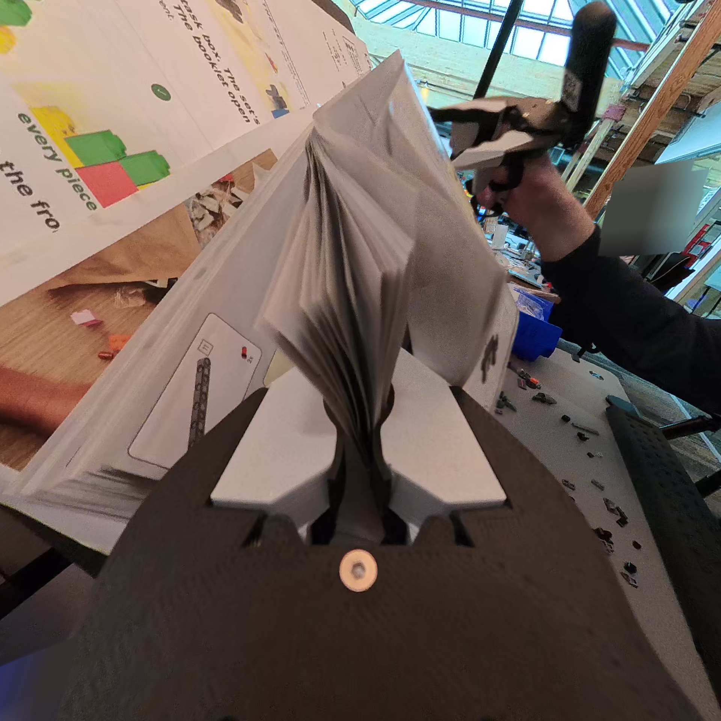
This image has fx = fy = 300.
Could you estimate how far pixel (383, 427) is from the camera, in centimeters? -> Roughly 8.0 cm.
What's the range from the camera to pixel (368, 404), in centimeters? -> Roughly 7.9 cm.
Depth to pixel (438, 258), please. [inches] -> Roughly 3.5 in.
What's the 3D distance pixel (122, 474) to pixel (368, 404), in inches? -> Roughly 3.1 in.
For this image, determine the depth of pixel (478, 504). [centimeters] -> Roughly 6.3 cm.
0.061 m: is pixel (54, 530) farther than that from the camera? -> Yes.
